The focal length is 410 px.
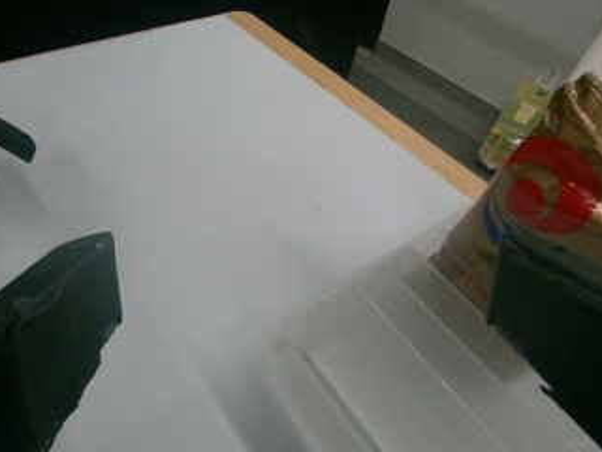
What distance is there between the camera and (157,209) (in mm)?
331

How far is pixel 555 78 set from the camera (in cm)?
135.7

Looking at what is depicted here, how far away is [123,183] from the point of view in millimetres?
343

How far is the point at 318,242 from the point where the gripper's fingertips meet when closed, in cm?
22.5

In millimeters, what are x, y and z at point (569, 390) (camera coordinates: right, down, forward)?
(47, 29, 76)

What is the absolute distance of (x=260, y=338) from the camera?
0.277 m

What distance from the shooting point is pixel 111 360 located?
250 millimetres

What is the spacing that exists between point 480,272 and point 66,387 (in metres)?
0.200

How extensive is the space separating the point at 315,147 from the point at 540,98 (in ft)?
3.979

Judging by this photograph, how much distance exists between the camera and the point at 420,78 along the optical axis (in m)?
1.664

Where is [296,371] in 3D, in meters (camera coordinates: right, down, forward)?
(-0.003, 0.079, 0.222)

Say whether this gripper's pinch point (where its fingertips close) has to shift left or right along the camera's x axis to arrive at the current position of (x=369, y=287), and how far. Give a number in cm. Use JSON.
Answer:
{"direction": "right", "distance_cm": 4.5}

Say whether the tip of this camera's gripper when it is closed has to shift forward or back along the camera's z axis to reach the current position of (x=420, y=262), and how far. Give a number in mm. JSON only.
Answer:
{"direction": "forward", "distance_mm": 146}

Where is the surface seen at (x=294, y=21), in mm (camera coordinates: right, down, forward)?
(-24, -700, 1400)

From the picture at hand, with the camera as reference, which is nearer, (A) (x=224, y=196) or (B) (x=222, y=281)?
(B) (x=222, y=281)

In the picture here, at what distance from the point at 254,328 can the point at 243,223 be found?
0.306 feet

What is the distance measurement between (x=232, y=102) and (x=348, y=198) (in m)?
0.172

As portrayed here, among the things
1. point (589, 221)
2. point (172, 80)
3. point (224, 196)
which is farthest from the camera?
point (172, 80)

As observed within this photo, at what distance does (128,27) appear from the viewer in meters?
0.872

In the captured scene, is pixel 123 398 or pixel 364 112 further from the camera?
pixel 364 112

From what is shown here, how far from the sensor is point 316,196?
36.8 centimetres

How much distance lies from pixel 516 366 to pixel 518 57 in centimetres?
146.5

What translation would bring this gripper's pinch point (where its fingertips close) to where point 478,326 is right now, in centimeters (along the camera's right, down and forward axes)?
(10.0, 5.1, 12.7)

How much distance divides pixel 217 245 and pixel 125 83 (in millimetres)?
241

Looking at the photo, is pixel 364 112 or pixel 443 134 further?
pixel 443 134

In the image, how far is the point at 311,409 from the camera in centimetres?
23.0

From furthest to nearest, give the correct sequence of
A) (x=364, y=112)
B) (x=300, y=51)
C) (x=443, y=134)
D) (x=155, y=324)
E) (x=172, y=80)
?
(x=443, y=134)
(x=300, y=51)
(x=364, y=112)
(x=172, y=80)
(x=155, y=324)
